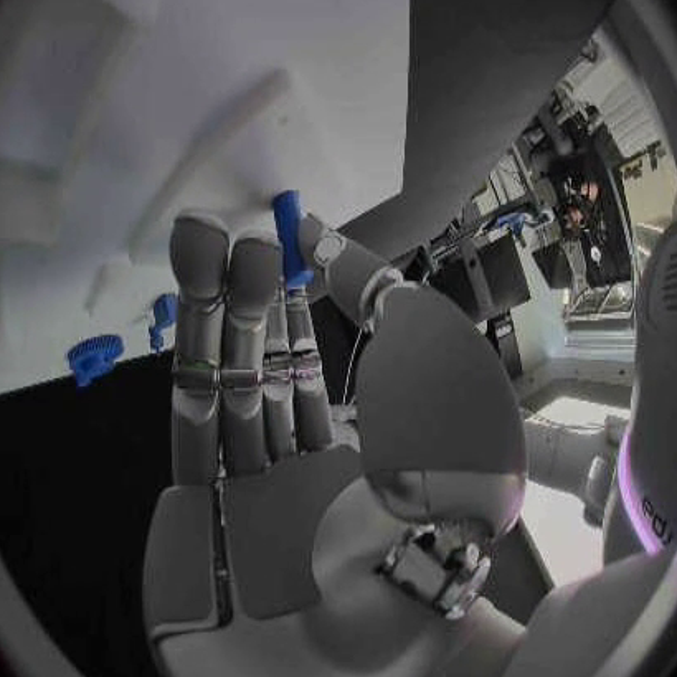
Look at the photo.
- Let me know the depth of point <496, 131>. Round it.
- I'd say 14 cm.
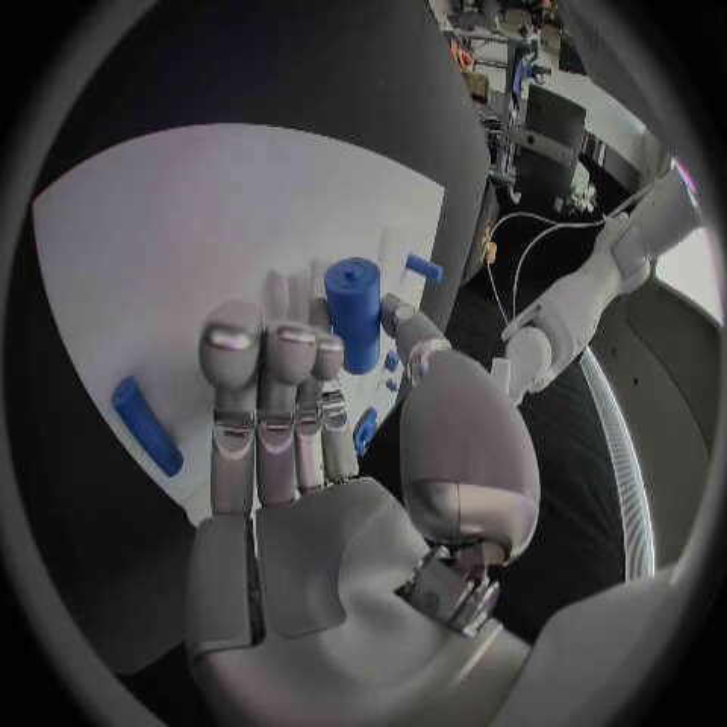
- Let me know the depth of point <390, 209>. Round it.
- I'd say 17 cm.
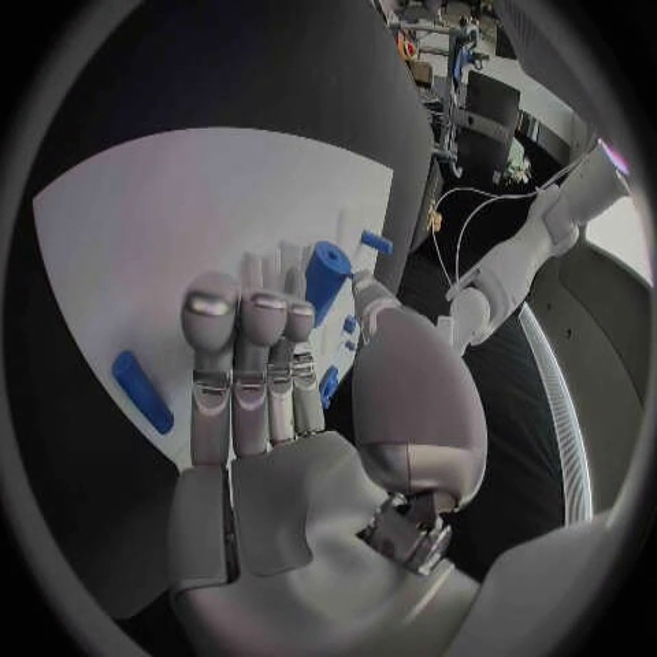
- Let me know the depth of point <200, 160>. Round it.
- I'd say 7 cm.
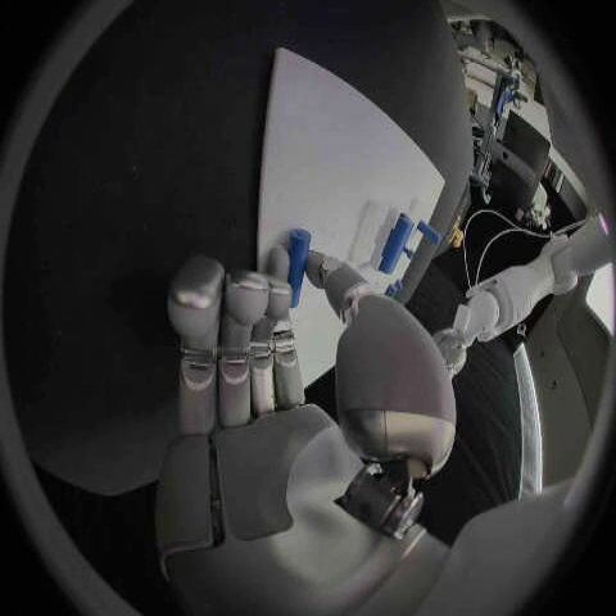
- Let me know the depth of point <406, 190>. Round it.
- I'd say 18 cm.
